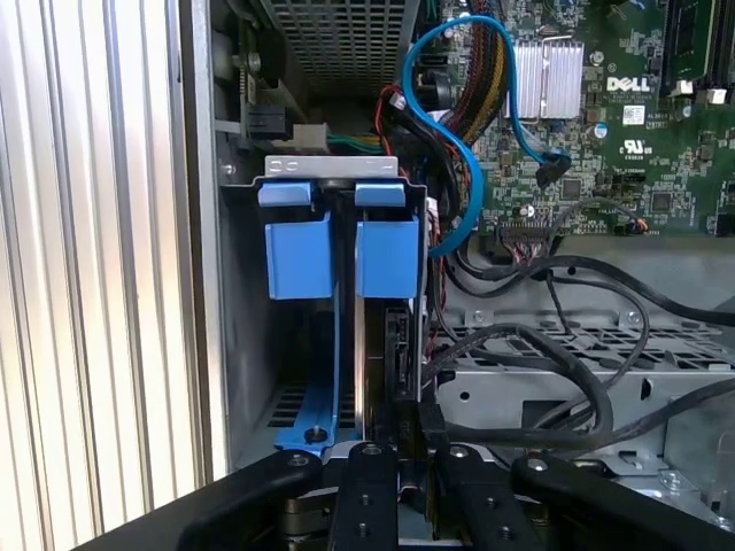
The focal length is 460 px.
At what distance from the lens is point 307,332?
0.309 m

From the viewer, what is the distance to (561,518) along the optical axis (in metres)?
0.095

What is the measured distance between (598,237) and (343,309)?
20.6cm

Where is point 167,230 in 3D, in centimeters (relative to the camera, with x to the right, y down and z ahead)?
(-13.9, -3.5, 31.1)

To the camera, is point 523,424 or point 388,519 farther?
point 523,424

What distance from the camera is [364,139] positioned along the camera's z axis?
8.70 inches

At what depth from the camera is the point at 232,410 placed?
0.168 m

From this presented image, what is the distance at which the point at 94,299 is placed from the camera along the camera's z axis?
31.8 centimetres

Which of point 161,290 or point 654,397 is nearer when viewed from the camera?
point 654,397

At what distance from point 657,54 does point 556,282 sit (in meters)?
0.149

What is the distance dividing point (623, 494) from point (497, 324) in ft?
0.676

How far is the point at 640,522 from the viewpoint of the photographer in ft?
0.270

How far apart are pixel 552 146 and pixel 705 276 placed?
0.468 feet

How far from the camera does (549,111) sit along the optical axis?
0.270 meters

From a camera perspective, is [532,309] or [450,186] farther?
[532,309]

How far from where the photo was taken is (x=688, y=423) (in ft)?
0.678

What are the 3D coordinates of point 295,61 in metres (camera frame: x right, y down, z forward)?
(-0.033, -0.098, 0.202)

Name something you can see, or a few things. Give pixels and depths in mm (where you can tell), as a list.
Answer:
- disk (384,254): 154 mm
- green circuit board (620,150): 279 mm
- looping blue cable (474,181)
